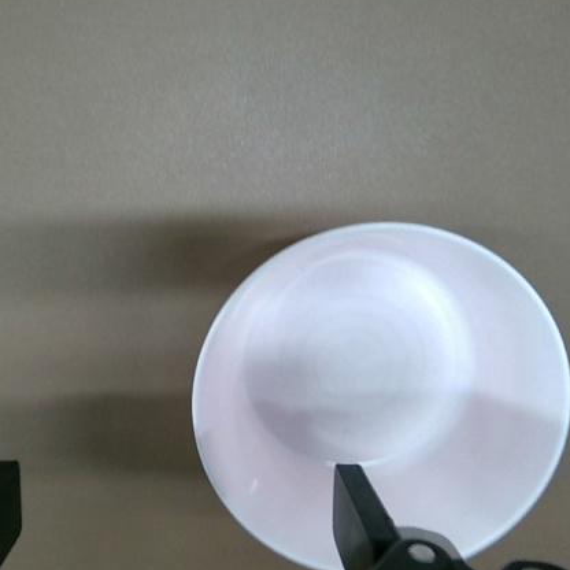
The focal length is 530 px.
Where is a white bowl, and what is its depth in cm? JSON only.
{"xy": [387, 348], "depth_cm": 21.2}
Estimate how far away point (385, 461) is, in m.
0.218
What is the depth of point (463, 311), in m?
0.203
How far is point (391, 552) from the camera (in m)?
0.105
